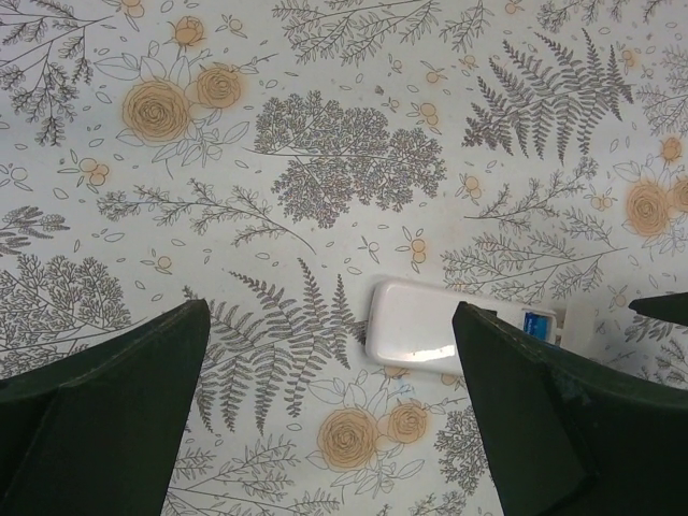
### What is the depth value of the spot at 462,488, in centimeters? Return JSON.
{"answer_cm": 28.4}

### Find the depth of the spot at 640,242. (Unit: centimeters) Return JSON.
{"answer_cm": 32.5}

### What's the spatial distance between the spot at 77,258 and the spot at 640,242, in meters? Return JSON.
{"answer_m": 0.396}

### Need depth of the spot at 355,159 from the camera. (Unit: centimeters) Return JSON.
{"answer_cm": 28.1}

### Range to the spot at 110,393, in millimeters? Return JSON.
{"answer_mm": 86}

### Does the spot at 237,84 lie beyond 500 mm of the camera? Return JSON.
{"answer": false}

